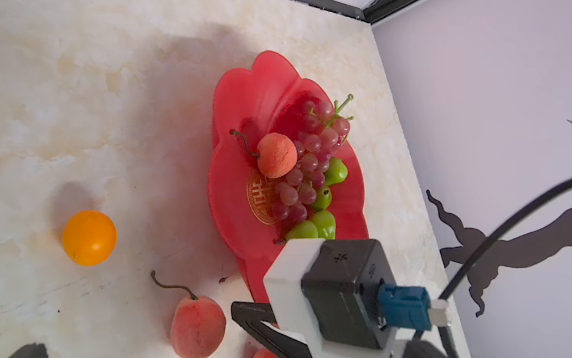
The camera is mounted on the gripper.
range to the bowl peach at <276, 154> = 38.0 cm
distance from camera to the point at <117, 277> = 25.0 cm
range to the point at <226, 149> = 36.0 cm
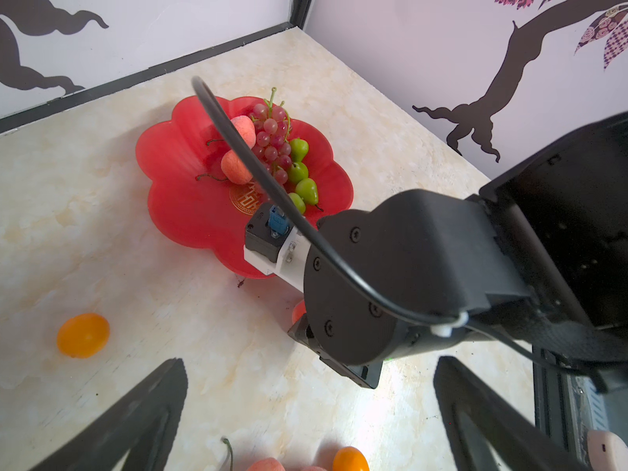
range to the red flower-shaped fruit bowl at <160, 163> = 27.9 cm
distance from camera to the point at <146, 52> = 39.8 cm
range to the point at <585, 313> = 10.5 cm
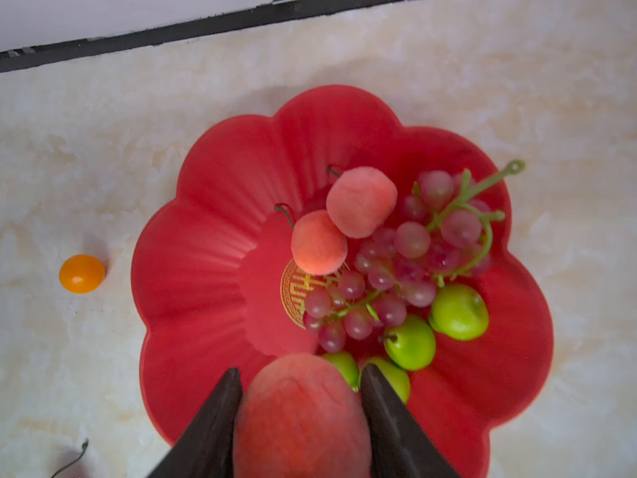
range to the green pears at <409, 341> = 16.8 cm
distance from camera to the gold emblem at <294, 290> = 21.7 cm
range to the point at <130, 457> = 22.7 cm
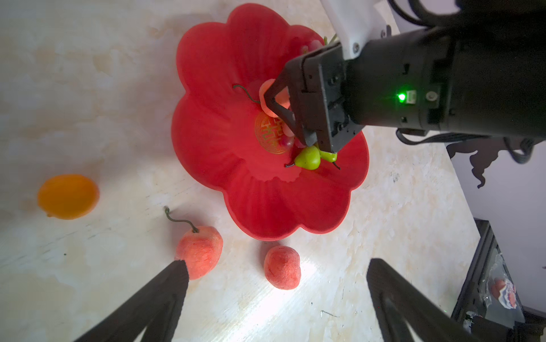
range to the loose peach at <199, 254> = 15.9 cm
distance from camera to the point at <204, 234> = 17.2 cm
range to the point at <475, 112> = 9.3 cm
